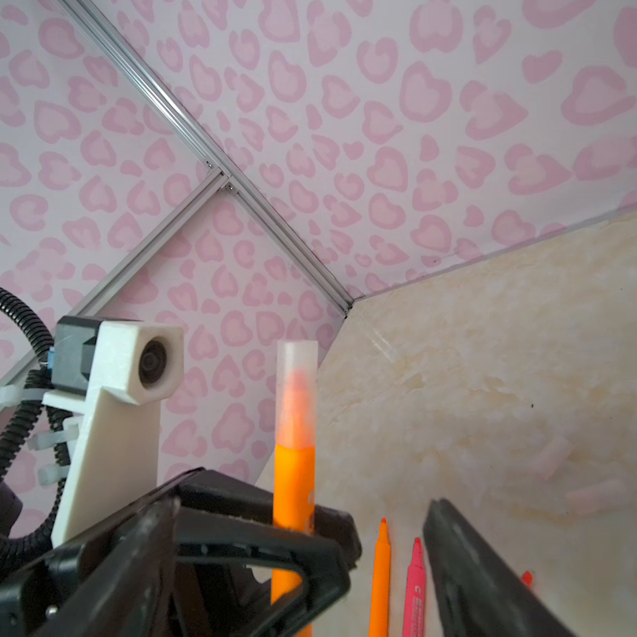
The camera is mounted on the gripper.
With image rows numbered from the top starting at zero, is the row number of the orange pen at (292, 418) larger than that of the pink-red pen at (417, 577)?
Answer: no
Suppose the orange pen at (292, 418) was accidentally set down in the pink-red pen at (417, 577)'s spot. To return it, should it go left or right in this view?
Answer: left
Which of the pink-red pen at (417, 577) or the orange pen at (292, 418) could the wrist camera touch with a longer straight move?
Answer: the pink-red pen
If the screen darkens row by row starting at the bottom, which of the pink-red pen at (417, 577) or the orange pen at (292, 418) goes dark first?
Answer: the pink-red pen
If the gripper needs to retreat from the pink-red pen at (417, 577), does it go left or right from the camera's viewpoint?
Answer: left
